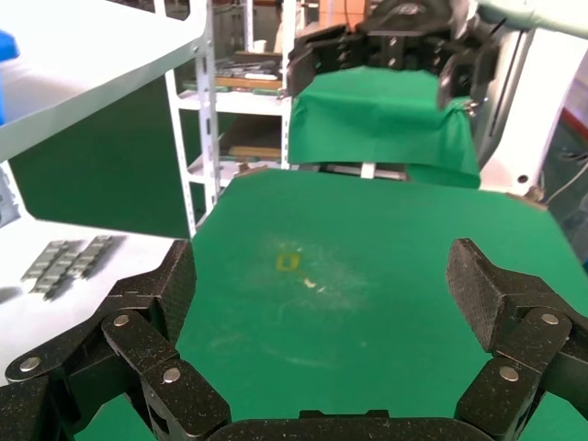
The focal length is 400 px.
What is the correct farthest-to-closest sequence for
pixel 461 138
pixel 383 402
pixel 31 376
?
pixel 461 138
pixel 383 402
pixel 31 376

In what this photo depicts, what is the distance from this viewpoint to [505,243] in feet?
2.32

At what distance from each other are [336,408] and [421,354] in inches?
5.36

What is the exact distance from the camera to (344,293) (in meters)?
0.58

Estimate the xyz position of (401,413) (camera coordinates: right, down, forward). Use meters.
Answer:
(0.117, 0.210, 0.429)

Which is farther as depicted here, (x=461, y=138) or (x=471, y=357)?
(x=461, y=138)

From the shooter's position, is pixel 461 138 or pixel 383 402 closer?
pixel 383 402

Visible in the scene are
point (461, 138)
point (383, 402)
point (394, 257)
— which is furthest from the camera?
point (461, 138)

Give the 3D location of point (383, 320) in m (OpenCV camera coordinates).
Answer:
(0.122, 0.136, 0.542)

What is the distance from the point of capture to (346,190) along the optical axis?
2.720 ft

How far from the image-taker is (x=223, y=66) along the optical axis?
1.77 meters

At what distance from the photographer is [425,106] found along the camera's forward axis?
131.5 centimetres

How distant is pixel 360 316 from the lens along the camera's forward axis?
1.790 feet

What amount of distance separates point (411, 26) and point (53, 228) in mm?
781

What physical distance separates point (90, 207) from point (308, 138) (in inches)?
54.35

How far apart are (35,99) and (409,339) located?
49.1 centimetres

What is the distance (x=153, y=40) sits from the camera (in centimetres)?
52.5

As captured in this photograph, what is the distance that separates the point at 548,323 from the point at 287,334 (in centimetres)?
43.1

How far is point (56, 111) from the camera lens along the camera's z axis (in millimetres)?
325

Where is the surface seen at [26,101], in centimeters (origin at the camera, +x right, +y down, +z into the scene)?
(-23.9, -10.6, 35.4)

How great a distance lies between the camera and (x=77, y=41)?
487 millimetres

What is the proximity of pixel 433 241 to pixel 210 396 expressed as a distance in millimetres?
668

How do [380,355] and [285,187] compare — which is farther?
[285,187]
